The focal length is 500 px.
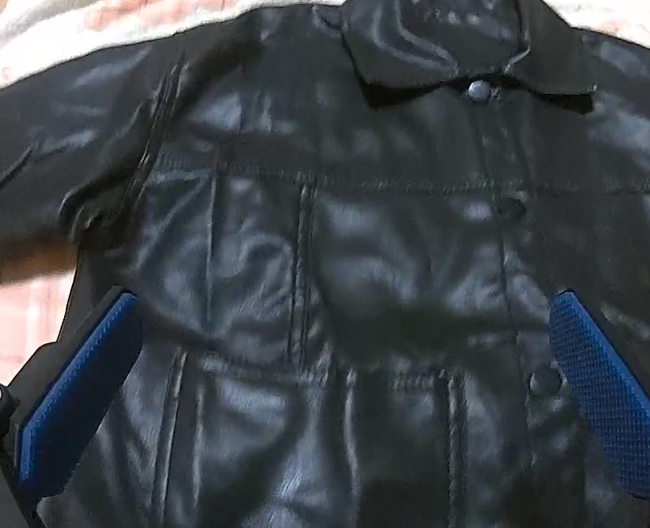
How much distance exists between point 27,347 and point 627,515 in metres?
0.31

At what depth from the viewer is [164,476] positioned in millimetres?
196

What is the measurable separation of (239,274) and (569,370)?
0.599 feet

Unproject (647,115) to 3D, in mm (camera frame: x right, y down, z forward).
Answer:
(248, -102, 312)

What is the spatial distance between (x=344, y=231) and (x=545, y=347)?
0.12 metres

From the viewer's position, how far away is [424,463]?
204 millimetres

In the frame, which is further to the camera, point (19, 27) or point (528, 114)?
point (19, 27)

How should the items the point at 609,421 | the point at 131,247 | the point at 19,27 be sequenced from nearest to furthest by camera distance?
the point at 609,421, the point at 131,247, the point at 19,27

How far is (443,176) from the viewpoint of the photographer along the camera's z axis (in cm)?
29.3

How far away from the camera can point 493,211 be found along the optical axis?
27.9cm

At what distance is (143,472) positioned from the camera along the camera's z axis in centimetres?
19.5

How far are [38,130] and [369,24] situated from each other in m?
0.25

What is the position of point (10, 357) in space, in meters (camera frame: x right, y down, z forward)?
(-0.168, 0.059, 0.229)

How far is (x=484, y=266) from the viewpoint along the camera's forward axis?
26.2 centimetres

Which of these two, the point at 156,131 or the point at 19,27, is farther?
the point at 19,27

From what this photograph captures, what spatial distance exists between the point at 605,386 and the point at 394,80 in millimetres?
273

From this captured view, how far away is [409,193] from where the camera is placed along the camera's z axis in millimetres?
287

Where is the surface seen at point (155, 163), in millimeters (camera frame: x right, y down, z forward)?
(-99, -56, 273)

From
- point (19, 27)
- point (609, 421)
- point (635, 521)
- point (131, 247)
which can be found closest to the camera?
point (609, 421)

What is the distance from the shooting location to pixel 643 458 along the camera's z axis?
6.8cm

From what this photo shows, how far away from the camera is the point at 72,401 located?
82 millimetres

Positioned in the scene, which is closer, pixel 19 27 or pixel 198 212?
pixel 198 212

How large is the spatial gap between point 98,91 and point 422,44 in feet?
0.76
